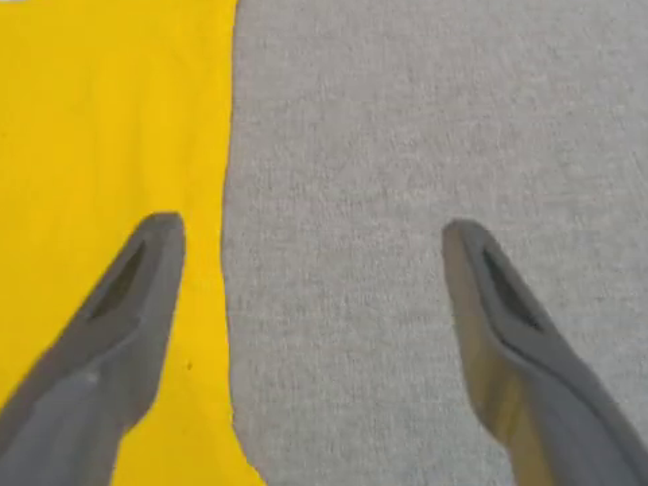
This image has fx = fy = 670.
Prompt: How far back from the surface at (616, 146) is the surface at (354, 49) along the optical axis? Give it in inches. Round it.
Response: 2in, approximately.

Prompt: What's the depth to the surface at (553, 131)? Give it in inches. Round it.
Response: 10in or so.

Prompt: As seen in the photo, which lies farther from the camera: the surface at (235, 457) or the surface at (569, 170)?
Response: It would be the surface at (569, 170).

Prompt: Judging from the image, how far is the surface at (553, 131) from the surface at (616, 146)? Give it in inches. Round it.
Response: About 1in apart.

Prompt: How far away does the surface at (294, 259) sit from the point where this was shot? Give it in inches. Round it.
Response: The camera is 9in from the surface at (294, 259).

